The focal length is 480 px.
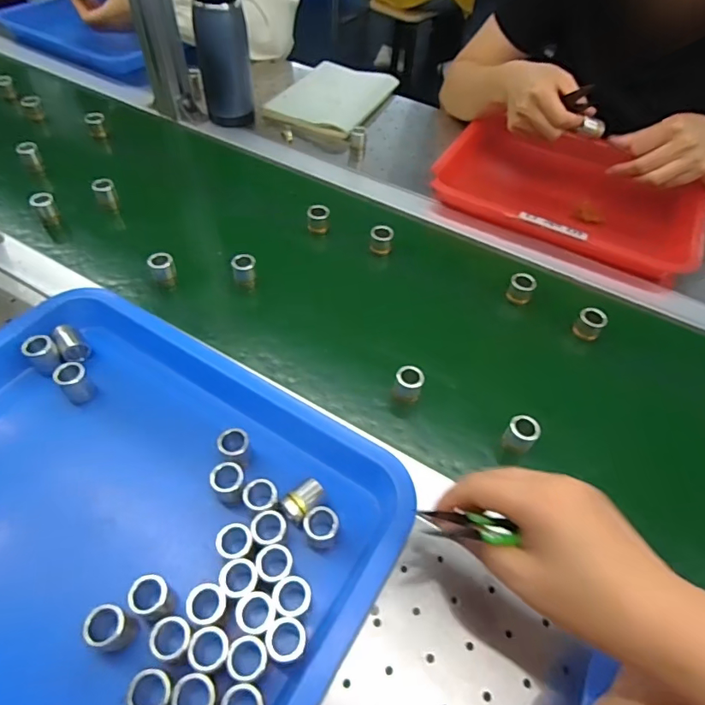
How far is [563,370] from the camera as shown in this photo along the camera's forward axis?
0.505 m

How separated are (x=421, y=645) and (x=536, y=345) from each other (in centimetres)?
32.2

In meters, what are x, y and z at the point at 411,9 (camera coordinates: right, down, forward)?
(0.235, -1.355, 1.898)

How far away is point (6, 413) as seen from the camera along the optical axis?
1.390 feet

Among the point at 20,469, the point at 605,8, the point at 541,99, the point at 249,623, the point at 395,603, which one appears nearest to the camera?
the point at 249,623

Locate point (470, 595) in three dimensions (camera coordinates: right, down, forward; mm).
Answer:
(82, 169, 334)

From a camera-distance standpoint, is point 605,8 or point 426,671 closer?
point 426,671

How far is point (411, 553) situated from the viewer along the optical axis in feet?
1.145

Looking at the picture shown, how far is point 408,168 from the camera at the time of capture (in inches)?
26.33

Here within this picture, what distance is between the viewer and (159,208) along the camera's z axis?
85.4 cm

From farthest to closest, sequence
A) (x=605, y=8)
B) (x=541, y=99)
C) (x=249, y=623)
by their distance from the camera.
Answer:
(x=605, y=8)
(x=541, y=99)
(x=249, y=623)

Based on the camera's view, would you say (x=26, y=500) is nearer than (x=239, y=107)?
Yes

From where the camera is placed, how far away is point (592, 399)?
0.494 metres

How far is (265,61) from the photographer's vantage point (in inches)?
33.24

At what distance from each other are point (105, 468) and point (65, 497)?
4.2cm

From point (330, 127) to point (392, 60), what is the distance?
1.869 meters

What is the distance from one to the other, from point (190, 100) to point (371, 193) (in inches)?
12.39

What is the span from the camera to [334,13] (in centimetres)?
241.7

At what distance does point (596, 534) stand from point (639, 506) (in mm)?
293

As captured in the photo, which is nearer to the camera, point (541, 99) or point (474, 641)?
point (474, 641)

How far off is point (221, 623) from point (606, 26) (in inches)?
30.79

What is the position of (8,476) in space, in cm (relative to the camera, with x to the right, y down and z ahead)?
(-31.4, 11.4, 43.8)

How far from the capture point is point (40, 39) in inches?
32.41
